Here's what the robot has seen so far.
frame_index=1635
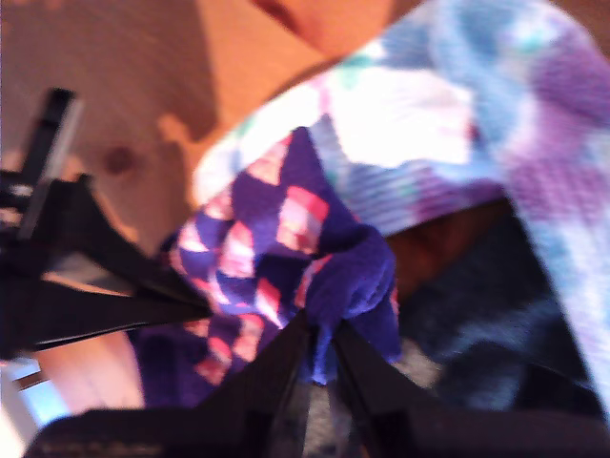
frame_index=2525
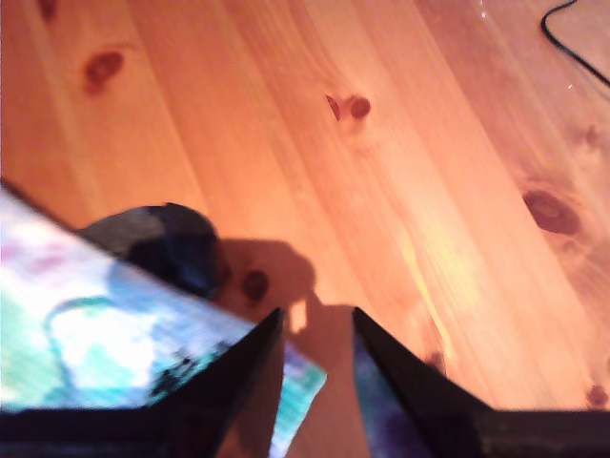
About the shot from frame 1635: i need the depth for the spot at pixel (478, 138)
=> 14.0 cm
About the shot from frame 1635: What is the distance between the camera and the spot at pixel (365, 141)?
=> 16.0 cm
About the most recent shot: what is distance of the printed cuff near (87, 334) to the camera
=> 18.5 cm
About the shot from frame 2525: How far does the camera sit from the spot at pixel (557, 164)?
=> 29.8 cm
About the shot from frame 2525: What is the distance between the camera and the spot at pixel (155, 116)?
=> 24.5 cm
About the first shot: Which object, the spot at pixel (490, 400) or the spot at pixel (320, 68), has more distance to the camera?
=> the spot at pixel (320, 68)
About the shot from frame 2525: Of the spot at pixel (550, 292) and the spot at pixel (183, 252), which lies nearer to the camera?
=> the spot at pixel (183, 252)
